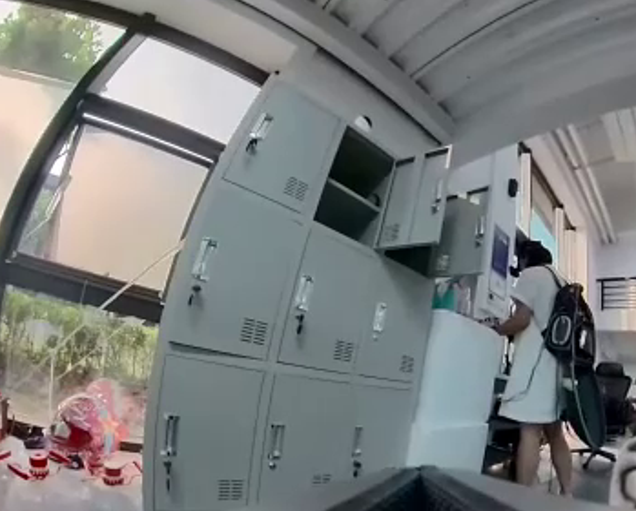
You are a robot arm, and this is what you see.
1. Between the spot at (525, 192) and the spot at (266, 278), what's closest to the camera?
The spot at (266, 278).
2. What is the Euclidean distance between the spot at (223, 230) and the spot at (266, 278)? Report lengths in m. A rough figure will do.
0.2 m.
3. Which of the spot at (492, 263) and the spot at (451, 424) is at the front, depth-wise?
The spot at (451, 424).
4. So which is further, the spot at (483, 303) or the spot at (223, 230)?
The spot at (483, 303).
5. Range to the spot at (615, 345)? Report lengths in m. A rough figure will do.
3.2 m.
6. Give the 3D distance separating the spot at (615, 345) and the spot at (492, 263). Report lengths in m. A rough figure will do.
4.8 m.
